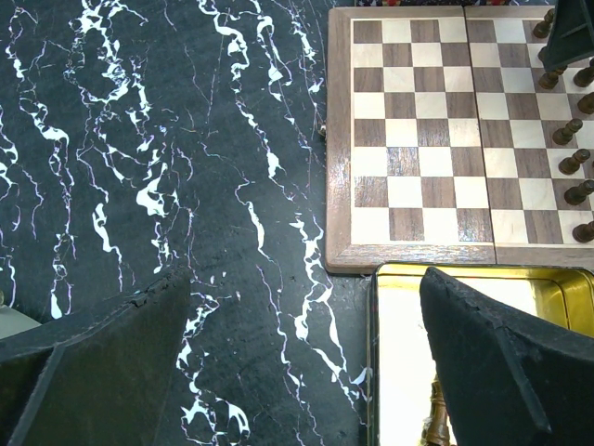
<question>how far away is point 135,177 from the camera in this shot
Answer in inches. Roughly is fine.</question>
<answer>approx. 16 in</answer>
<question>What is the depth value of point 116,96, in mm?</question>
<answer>approx. 444 mm</answer>
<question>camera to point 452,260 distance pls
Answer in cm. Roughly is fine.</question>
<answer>approx. 33 cm</answer>
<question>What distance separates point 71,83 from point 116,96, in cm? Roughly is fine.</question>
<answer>approx. 6 cm</answer>
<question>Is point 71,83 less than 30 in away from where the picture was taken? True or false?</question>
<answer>true</answer>
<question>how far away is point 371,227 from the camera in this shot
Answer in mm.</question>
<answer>approx. 347 mm</answer>
